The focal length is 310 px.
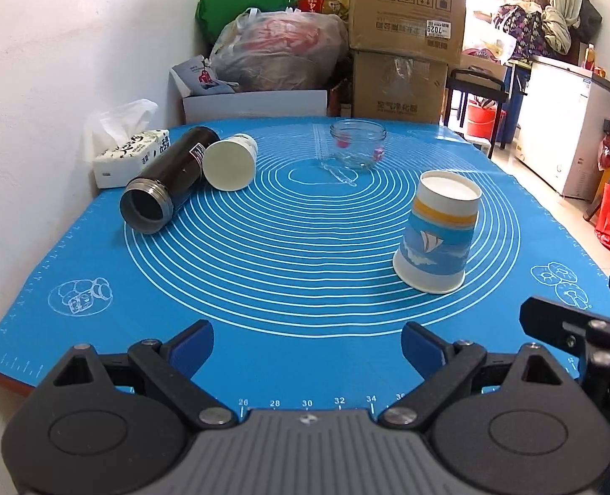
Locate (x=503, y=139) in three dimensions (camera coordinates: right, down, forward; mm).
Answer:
(1625, -898, 2098)

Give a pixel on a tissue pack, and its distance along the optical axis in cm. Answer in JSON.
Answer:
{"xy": [130, 156], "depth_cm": 39.2}

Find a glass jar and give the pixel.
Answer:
(357, 144)

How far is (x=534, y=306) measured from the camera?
0.364ft

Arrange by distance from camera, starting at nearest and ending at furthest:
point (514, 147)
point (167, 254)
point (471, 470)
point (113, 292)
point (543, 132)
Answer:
1. point (471, 470)
2. point (113, 292)
3. point (167, 254)
4. point (543, 132)
5. point (514, 147)

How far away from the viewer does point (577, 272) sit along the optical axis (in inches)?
10.08

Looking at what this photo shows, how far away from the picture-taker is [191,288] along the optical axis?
0.25 m

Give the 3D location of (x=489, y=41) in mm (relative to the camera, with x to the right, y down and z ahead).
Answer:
(549, -620, 667)

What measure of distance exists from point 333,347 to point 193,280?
0.442 feet

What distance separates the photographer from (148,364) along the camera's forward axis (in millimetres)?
78

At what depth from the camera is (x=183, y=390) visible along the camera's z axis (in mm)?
68

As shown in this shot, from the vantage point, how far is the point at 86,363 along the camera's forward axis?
74 millimetres

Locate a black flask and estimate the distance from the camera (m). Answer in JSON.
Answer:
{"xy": [170, 179], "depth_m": 0.308}

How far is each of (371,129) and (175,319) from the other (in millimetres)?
392

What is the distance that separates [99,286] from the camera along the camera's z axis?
251 millimetres

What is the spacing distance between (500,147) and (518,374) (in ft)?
8.93

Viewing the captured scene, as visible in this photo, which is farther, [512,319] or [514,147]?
[514,147]

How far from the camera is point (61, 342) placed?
0.20 metres

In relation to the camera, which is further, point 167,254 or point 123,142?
point 123,142

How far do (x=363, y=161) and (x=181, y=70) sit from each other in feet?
1.74
